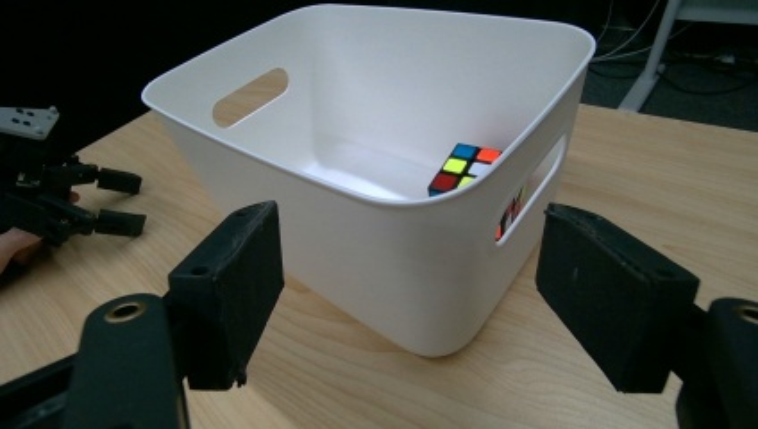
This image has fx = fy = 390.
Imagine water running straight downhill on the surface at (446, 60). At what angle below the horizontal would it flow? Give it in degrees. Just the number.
85
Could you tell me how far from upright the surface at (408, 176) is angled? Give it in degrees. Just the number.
87
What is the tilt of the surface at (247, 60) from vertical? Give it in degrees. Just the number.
4
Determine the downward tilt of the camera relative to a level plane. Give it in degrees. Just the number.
44
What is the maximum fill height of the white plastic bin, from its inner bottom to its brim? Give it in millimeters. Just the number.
142
